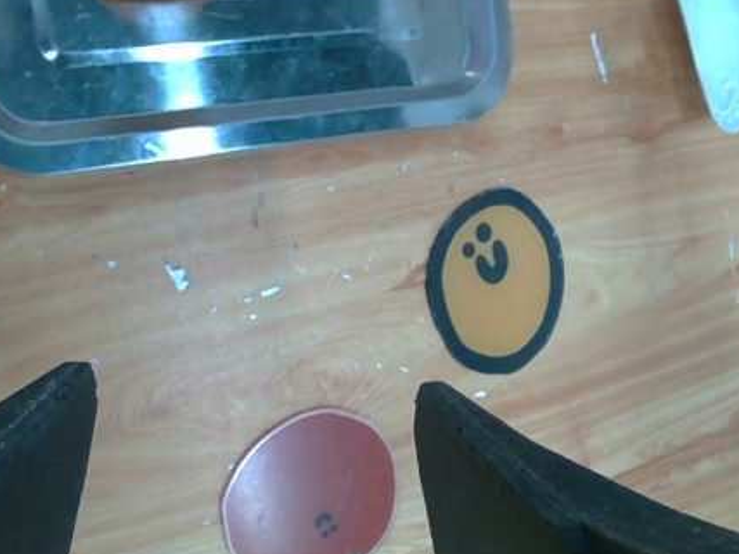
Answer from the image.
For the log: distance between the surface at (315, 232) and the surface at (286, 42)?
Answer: Roughly 8.4 centimeters in a straight line.
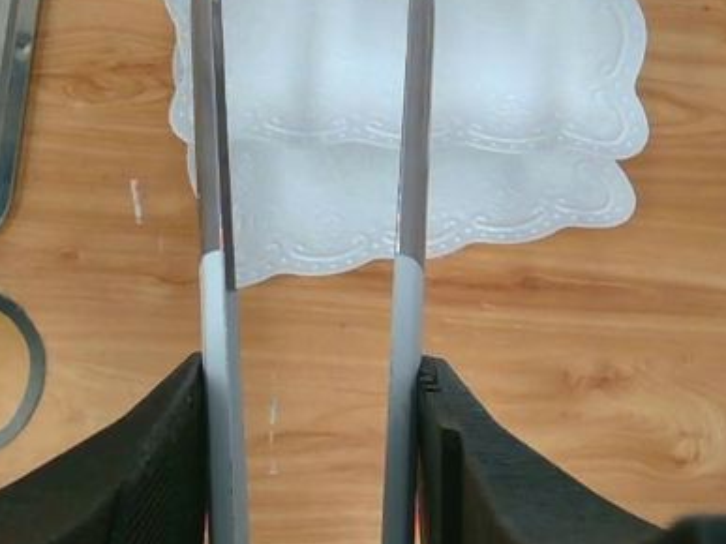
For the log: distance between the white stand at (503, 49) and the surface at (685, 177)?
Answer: Roughly 20.0 centimeters in a straight line.
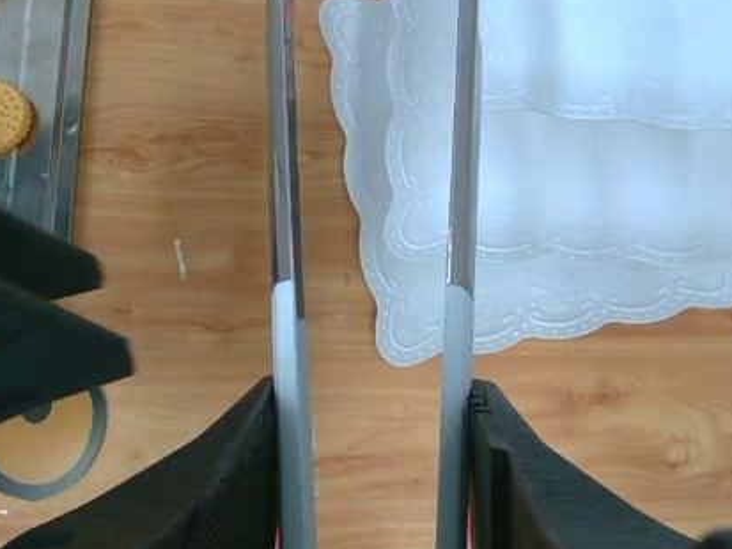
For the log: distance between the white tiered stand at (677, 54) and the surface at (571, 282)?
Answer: Roughly 25.7 centimeters in a straight line.
